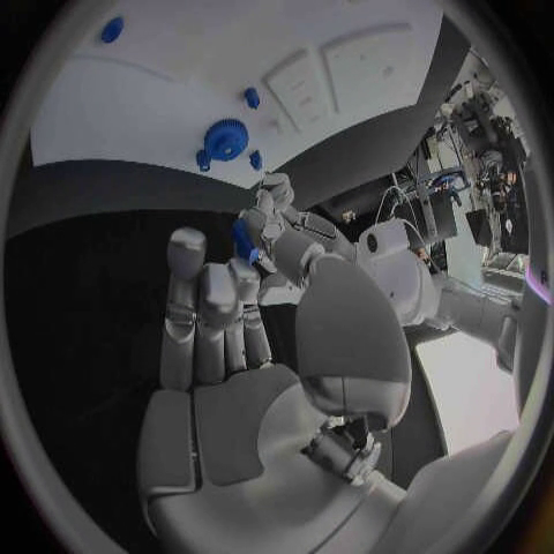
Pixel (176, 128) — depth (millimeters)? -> 131 millimeters
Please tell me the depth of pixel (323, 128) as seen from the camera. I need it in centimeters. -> 21.2 centimeters
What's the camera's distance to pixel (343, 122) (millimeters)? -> 200 millimeters
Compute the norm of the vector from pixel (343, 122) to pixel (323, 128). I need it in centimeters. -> 3.6 centimeters
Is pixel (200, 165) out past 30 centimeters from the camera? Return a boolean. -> false
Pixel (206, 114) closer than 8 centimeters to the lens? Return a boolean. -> false
